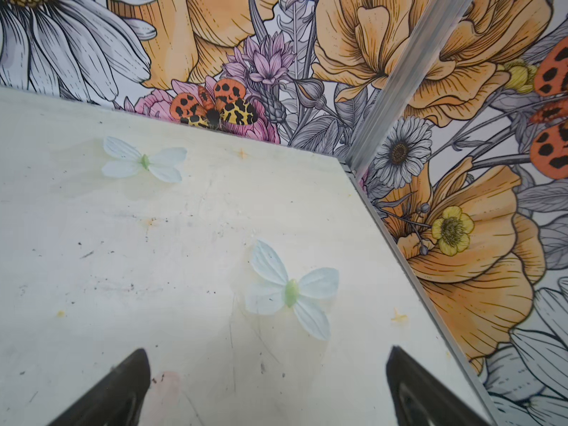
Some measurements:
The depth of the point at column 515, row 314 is 0.28 meters.
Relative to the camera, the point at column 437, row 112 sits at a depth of 0.40 meters.
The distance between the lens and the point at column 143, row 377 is 0.08 meters.
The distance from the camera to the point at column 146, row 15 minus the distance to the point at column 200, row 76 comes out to -0.06 meters.
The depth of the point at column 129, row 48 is 0.35 meters.
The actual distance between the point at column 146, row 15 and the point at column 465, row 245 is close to 0.53 meters.
